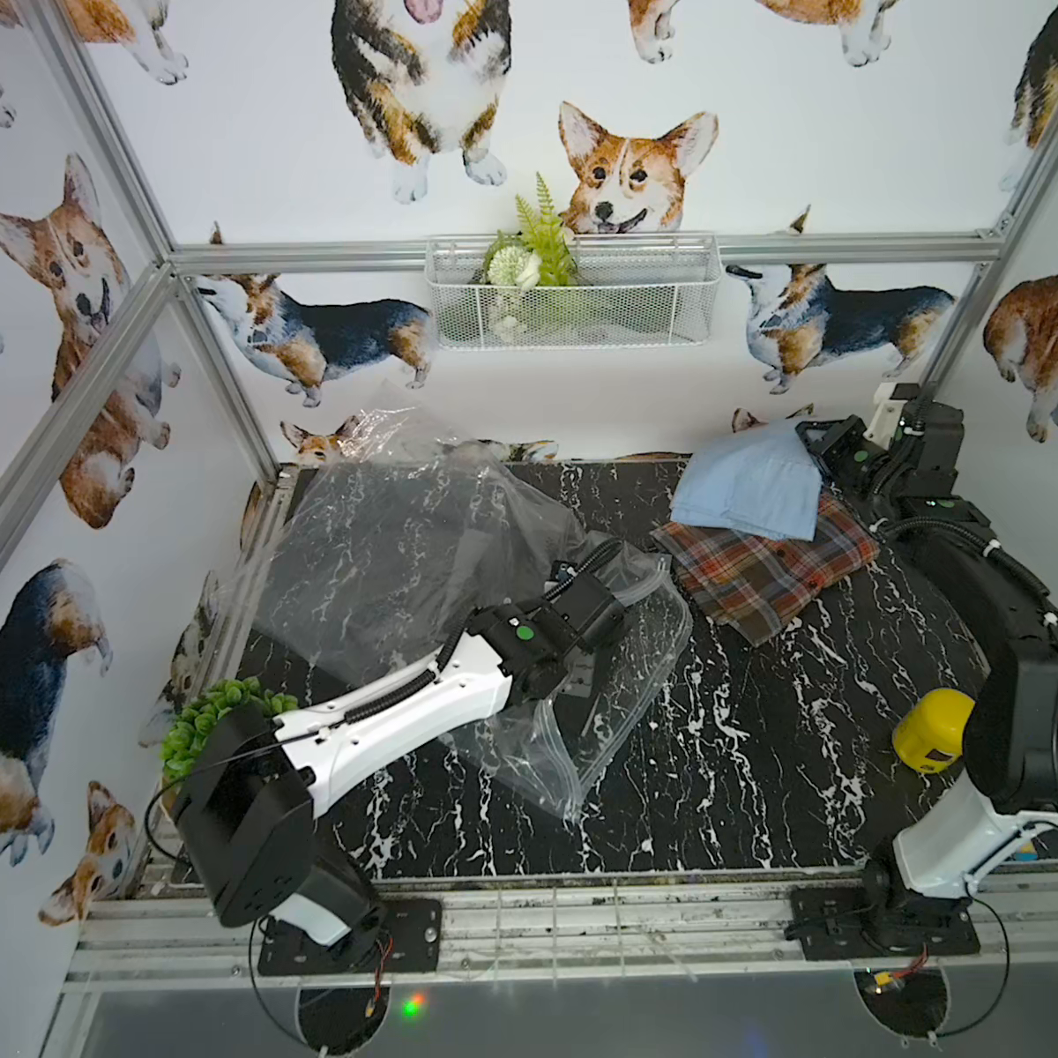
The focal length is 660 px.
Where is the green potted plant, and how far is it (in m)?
(245, 695), 0.759 m
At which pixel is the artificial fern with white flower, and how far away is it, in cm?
(526, 268), 82.9 cm
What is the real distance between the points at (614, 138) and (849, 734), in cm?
85.8
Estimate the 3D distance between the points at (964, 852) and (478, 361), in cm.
91.5
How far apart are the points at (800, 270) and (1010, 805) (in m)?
0.784
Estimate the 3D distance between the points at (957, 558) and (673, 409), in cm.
66.8
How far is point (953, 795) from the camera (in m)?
0.587
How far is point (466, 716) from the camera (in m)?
0.538
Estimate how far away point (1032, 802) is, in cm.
48.9
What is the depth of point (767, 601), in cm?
101.8
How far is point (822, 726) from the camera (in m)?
0.916
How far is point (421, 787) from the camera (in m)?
0.865
